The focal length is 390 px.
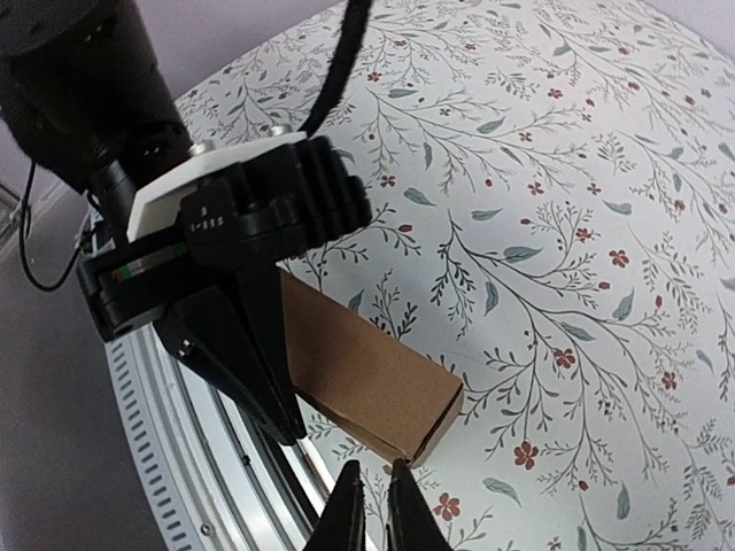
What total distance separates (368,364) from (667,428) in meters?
0.227

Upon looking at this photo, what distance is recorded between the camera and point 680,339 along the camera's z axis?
230mm

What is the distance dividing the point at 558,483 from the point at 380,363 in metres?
0.162

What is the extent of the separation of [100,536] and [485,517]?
35.7 cm

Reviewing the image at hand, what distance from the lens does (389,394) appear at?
171mm

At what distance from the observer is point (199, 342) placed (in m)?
0.135

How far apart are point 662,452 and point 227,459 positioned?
1.076ft

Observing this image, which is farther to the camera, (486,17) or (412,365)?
(486,17)

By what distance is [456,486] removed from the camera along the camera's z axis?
0.764ft

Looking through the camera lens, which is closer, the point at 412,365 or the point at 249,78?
the point at 412,365

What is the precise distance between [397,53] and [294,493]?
1.580 feet

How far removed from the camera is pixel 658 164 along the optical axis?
0.293 meters

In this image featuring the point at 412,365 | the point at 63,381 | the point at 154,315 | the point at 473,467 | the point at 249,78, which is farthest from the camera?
the point at 249,78

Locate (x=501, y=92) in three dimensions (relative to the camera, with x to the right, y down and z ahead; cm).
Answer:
(14.1, -19.2, 36.9)

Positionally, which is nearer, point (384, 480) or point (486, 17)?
point (384, 480)

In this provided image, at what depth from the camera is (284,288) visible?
19.6 centimetres

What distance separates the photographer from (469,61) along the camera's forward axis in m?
0.402

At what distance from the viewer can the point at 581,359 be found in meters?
0.247

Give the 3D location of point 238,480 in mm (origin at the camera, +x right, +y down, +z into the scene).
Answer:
(-102, 162, 265)

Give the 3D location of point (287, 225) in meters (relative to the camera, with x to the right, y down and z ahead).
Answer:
(-0.017, -0.010, 0.083)

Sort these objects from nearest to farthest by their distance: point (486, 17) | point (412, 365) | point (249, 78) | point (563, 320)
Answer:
point (412, 365) < point (563, 320) < point (486, 17) < point (249, 78)

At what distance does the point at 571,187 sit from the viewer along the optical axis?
30.5cm
